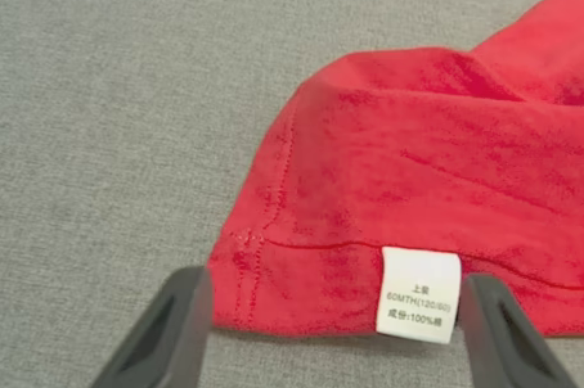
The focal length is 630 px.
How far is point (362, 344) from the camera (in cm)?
20.2
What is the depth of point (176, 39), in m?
0.291
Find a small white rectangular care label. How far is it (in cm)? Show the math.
Pixel: (423, 274)
Edge pixels: (414, 338), (423, 251)
Span in the image = sqrt((423 - 414)^2 + (338 - 251)^2) = 87 px
True span: about 2.8 cm
Distance from the camera = focal length * true span / span in the image = 630 * 2.8 / 87 = 20.3 cm
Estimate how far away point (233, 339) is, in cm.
19.7
